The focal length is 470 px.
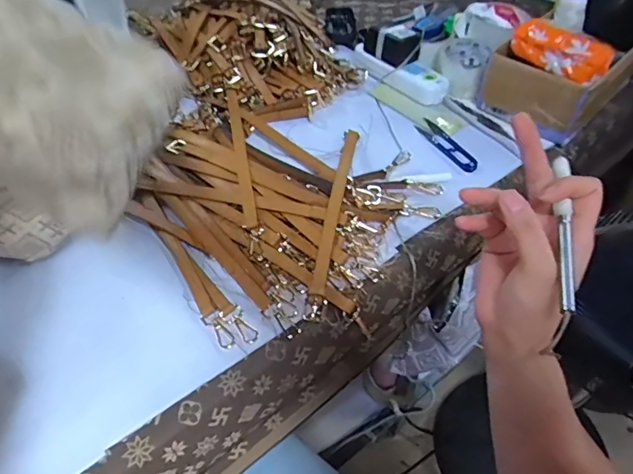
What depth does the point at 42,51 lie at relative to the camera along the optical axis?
0.760ft

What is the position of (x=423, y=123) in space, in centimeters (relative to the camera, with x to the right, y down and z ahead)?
(15.1, -16.0, 66.7)

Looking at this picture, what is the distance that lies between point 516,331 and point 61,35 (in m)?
0.328

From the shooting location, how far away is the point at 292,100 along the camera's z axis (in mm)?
688

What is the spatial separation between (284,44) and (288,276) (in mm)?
408

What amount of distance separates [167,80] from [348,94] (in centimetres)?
49.8

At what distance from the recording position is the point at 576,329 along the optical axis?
0.486m

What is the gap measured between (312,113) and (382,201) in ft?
0.640

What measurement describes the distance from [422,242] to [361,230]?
6.9cm

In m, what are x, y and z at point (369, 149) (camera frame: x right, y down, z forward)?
(0.072, -0.119, 0.642)

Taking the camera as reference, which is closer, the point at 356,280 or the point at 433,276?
the point at 356,280

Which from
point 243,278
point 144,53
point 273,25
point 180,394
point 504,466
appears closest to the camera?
point 144,53

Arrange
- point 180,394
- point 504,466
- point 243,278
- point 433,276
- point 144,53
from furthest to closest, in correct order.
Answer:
point 433,276, point 243,278, point 180,394, point 504,466, point 144,53

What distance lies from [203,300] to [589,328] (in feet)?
1.298

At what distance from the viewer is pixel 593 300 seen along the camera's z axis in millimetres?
469

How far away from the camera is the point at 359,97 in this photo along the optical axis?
717 millimetres

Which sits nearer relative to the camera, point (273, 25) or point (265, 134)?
point (265, 134)

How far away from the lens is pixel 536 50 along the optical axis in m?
0.619

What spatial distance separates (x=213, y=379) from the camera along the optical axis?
442 mm

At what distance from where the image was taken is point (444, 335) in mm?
647

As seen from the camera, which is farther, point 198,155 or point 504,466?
point 198,155

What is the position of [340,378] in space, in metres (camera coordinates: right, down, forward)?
(0.028, 0.164, 0.545)

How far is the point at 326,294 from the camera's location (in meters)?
0.474
